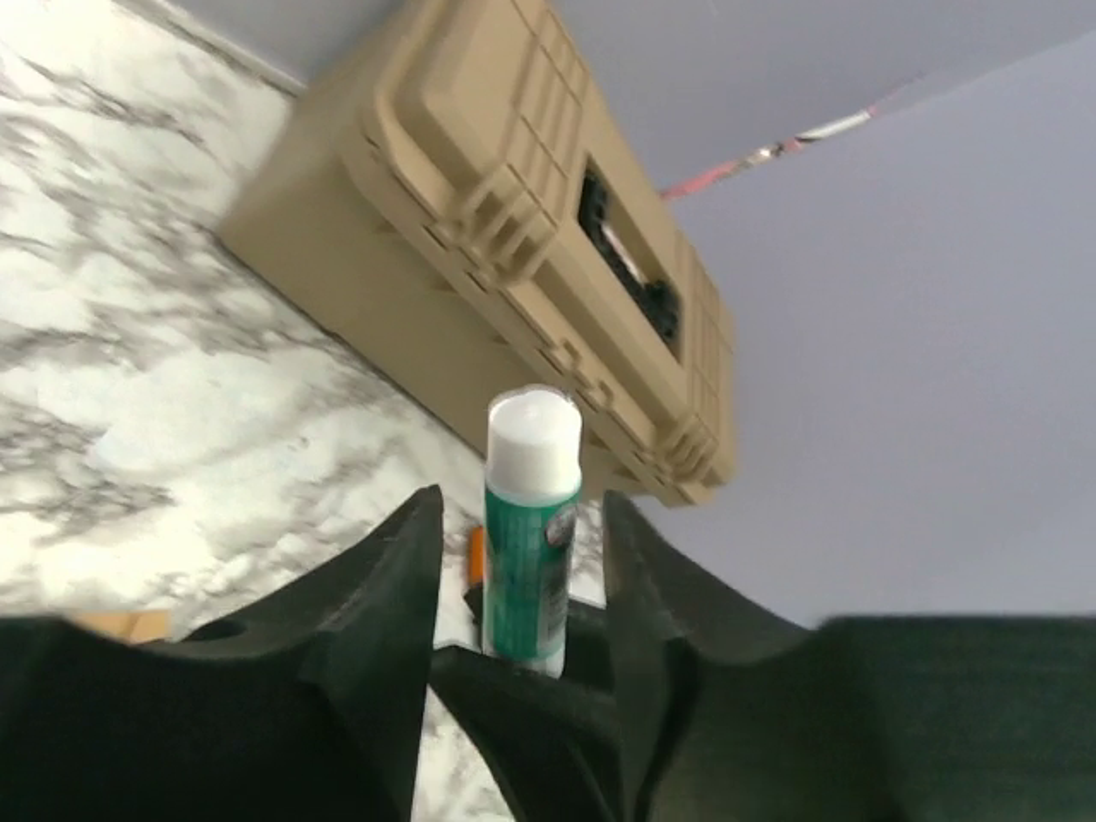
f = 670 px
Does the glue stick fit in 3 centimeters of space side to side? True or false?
true
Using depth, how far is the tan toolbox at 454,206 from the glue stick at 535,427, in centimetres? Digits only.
28.1
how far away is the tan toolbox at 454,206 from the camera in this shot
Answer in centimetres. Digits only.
37.3
